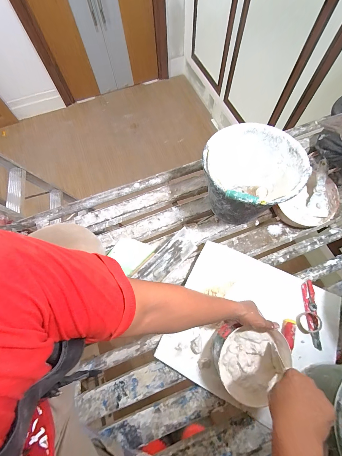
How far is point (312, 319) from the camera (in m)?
0.59
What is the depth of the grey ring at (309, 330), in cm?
58.3
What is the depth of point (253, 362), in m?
0.48
